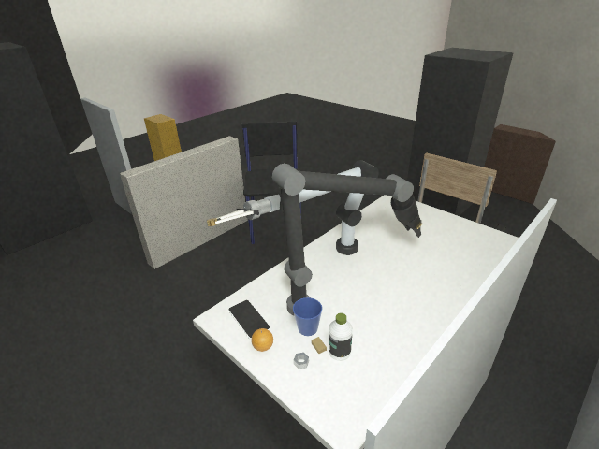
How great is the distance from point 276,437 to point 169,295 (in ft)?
4.037

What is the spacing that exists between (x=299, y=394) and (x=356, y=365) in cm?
17.8

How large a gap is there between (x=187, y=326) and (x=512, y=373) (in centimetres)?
184.2

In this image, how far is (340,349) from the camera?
1.042 meters

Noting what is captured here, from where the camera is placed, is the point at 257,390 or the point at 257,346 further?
the point at 257,390

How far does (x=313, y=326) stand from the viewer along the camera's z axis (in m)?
1.119

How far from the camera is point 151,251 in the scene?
271.9 cm

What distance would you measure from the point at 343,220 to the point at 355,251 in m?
0.144

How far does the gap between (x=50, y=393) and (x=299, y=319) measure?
5.487 ft

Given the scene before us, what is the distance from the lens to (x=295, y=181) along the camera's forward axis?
3.122ft

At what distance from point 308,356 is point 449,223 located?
935mm

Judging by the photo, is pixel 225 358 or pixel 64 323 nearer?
pixel 225 358

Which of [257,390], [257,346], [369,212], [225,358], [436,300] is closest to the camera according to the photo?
[257,346]

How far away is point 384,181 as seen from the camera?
3.579 ft

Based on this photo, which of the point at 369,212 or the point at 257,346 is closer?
the point at 257,346

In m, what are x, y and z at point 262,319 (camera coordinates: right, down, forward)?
(-0.117, 0.299, 1.196)

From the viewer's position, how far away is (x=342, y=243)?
1476mm

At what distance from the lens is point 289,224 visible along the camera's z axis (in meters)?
1.033

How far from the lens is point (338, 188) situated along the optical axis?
1025mm

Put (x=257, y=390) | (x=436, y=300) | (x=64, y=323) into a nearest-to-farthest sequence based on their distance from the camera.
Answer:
(x=436, y=300) → (x=257, y=390) → (x=64, y=323)

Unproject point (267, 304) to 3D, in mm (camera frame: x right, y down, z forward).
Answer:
(-107, 266, 1262)

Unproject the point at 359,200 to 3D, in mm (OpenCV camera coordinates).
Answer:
(219, -87, 1376)

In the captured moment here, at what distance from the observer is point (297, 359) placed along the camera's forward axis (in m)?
1.064
